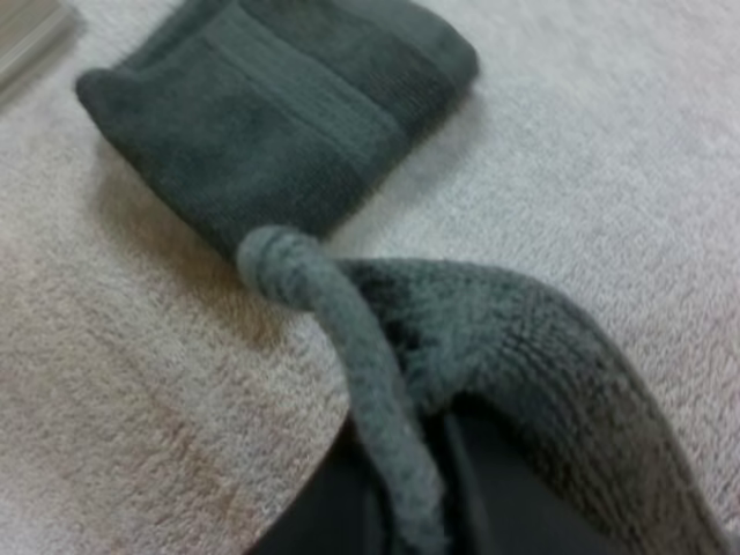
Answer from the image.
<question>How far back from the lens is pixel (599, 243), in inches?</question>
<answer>11.2 inches</answer>
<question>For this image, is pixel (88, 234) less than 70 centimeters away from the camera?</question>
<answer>yep</answer>
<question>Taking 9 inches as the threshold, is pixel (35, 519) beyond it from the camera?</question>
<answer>yep</answer>
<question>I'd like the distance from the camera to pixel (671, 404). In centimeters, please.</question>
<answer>25.7 centimeters</answer>
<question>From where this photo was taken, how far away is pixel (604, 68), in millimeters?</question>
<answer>313 millimeters</answer>
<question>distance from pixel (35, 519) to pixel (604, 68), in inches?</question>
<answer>12.3 inches</answer>
